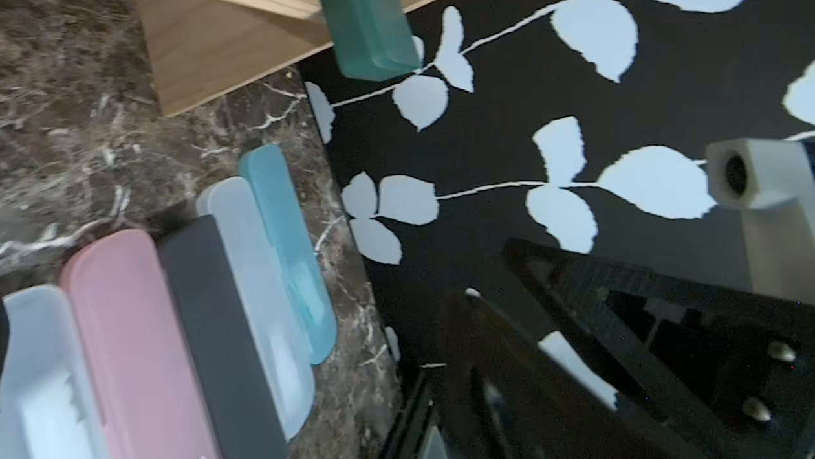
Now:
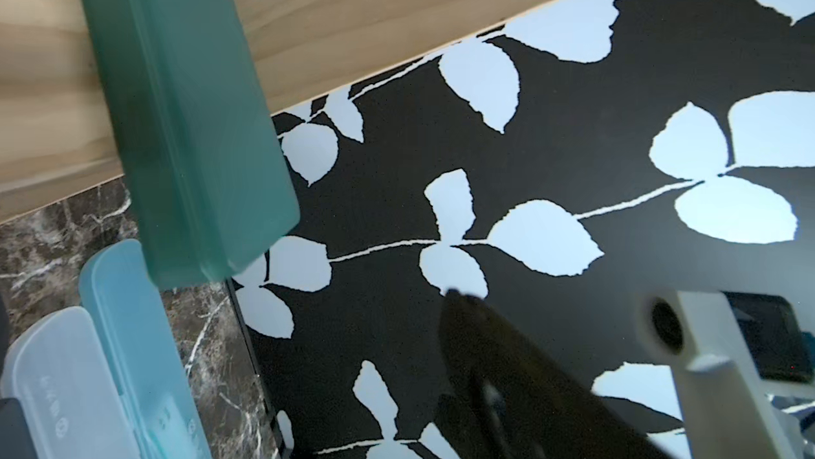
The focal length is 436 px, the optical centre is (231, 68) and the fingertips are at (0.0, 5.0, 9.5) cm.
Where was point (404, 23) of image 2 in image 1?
out of view
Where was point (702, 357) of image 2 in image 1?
[763, 194]
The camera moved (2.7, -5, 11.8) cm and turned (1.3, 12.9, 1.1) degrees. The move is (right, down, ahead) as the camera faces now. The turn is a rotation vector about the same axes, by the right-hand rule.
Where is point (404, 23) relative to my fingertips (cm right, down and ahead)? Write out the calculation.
Same point in image 1: out of view, so can't triangulate
Depth by eye ≈ 17.2 cm
Right of the camera = (x − centre x) × depth / focal length = (404 − 231) × 17.2 / 436 = 6.8 cm
Down from the camera = (y − centre y) × depth / focal length = (23 − 68) × 17.2 / 436 = -1.8 cm
From the fingertips = (right, down, depth) − fingertips = (6.8, -1.8, 17.2) − (0.0, 5.0, 9.5) = (6.8, -6.8, 7.7) cm
Between the fingers? no
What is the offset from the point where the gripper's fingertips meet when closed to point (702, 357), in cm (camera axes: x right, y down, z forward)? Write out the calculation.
Same point in image 1: (763, 194)
Lens distortion: small
Corrected for the turn = (763, 194) rotated by (-1.3, -12.9, -1.1) degrees = (573, 171)
Disparity in y = 171 − 357 = -186 px
Pixels from centre = 171 − 68 = 103 px
Depth = (focal length × move down − pixels from centre × move ahead) / disparity = (436 × (-5) − 103 × 11.8) / (-186) = (-2180 − 1215.4) / (-186) = -3395.4 / (-186) = 18.3 cm
Right of the camera ≈ 19.9 cm
Down from the camera ≈ 11.4 cm
From the fingertips = (right, down, depth) − fingertips = (19.9, 11.4, 18.3) − (0.0, 5.0, 9.5) = (19.9, 6.4, 8.8) cm
Between the fingers? no
